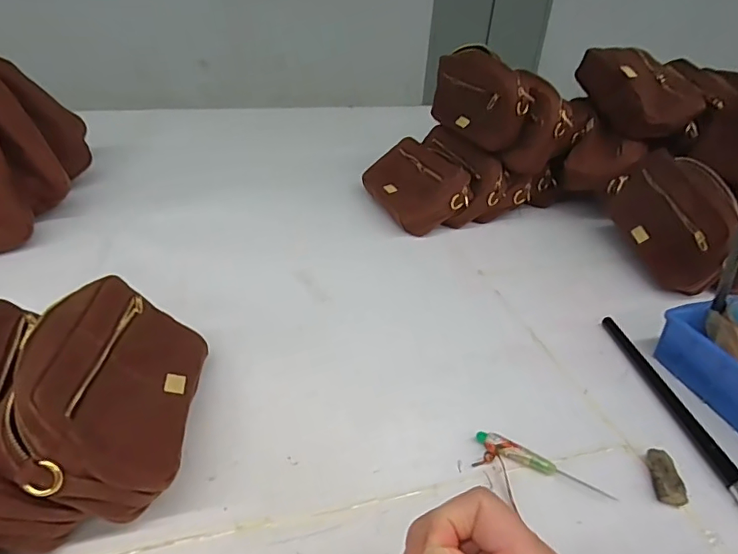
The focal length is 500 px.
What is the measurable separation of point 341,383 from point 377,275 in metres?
0.23

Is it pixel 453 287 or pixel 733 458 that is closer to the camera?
pixel 733 458

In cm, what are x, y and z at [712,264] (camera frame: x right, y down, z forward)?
(42.9, -1.5, 62.9)

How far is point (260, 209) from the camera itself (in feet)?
2.83

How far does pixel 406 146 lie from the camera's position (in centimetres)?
88.4

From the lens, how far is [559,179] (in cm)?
87.0

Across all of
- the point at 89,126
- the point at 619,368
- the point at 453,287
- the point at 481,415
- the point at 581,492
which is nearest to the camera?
the point at 581,492

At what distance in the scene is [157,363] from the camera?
1.407ft

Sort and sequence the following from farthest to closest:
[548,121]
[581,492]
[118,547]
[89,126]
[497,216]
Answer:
1. [89,126]
2. [497,216]
3. [548,121]
4. [581,492]
5. [118,547]

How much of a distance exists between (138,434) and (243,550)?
0.370 ft

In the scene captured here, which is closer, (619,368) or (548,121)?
(619,368)

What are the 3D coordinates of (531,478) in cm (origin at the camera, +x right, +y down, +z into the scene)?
(13.6, 16.9, 42.1)

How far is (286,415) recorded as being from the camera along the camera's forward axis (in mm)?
473

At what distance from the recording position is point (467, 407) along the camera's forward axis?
0.49 meters

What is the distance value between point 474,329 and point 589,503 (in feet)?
0.79

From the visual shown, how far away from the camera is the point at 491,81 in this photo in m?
0.76

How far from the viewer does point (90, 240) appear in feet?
2.38

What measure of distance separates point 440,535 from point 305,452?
233 mm

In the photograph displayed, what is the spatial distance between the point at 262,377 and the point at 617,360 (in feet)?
1.28

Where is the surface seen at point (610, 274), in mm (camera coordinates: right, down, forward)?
(338, -4, 705)

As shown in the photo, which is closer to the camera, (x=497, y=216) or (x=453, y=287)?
(x=453, y=287)

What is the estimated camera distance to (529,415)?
1.628 ft

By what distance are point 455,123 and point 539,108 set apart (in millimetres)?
147
